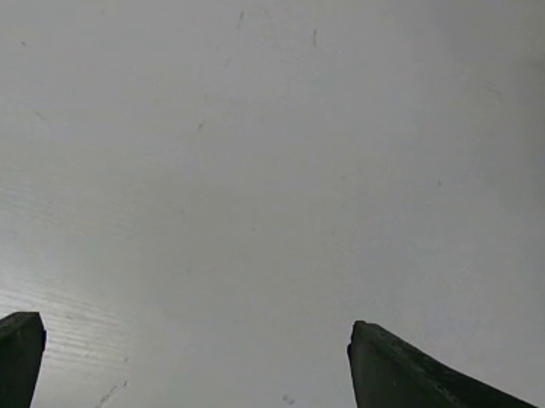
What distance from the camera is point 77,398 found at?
35.0 cm

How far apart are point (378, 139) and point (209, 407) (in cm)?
25.4

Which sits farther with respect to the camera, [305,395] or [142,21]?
[142,21]

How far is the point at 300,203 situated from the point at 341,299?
0.260 ft

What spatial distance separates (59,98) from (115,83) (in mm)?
43

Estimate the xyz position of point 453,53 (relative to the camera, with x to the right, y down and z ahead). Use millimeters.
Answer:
(159, -132, 541)

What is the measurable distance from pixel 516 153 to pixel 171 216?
315 millimetres

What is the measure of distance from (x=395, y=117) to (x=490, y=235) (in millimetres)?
126

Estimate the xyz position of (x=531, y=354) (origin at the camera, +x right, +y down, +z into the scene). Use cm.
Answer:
(20.9, 12.3, 47.4)

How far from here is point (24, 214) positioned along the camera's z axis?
37.3 cm

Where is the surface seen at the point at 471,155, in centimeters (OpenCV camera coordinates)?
(16.9, -4.0, 51.3)

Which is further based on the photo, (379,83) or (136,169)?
(379,83)

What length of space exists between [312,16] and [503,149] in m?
0.202

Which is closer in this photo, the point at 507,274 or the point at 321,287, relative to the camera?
the point at 321,287

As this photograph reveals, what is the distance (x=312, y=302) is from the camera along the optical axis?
1.390ft

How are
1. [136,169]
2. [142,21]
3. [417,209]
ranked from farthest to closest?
[417,209]
[142,21]
[136,169]

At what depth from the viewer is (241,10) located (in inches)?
18.91

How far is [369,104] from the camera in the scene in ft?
1.620

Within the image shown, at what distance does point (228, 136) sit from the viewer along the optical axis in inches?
17.40

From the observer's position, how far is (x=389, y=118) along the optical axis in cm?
49.6

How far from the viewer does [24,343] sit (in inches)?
5.06

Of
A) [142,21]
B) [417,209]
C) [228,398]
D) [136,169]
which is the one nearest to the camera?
[228,398]

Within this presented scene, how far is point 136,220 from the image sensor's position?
1.306 feet
